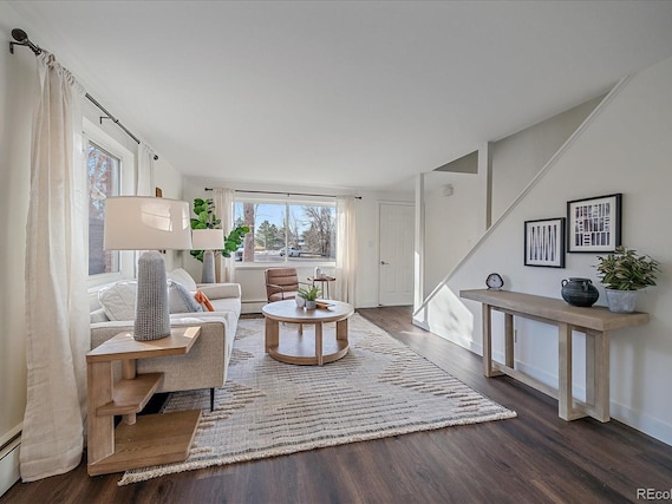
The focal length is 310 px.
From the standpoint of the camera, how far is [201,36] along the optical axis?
64.1 inches

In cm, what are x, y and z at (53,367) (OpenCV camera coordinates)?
(-138, 56, 151)

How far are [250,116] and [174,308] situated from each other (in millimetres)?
1712

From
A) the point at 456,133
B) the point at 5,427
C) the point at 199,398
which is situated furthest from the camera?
the point at 456,133

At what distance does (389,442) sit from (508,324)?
1.55m

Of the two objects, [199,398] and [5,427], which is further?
[199,398]

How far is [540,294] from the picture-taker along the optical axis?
2.59m

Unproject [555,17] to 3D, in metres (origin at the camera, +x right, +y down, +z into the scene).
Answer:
(1.05, -1.13, 1.49)

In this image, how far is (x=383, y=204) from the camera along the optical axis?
593 centimetres

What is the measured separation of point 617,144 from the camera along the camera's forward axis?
2.07m

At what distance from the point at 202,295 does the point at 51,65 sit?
2084mm

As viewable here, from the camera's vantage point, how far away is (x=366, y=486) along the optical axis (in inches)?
57.5

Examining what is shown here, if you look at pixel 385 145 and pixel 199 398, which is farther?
pixel 385 145

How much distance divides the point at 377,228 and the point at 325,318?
3.34 metres

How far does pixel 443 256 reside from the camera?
221 inches

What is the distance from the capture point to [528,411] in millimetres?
2137

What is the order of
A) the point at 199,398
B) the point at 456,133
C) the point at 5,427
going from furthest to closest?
the point at 456,133 → the point at 199,398 → the point at 5,427

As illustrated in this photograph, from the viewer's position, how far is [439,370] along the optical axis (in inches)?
111

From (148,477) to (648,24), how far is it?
10.9 feet

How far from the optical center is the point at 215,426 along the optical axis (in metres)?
1.93

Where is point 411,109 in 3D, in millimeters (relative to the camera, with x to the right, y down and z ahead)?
(604, -1139, 2473)

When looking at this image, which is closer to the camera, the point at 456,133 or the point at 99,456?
the point at 99,456

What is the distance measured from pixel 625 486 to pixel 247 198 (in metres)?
5.15
